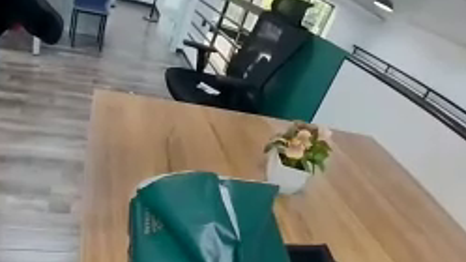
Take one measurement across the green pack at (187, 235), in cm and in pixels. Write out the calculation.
True size ≈ 7.3 cm
Opposite edges: (129, 241), (278, 226)
Apparent size = sqrt((278 - 129)^2 + (241 - 226)^2) = 150 px
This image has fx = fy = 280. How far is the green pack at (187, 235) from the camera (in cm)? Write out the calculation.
Distance = focal length * true size / apparent size = 280 * 7.3 / 150 = 13.6 cm
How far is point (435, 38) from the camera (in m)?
5.752
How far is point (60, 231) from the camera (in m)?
1.067
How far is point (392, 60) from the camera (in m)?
6.765
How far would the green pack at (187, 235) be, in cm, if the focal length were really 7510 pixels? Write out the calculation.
Distance = focal length * true size / apparent size = 7510 * 7.3 / 150 = 365.5 cm
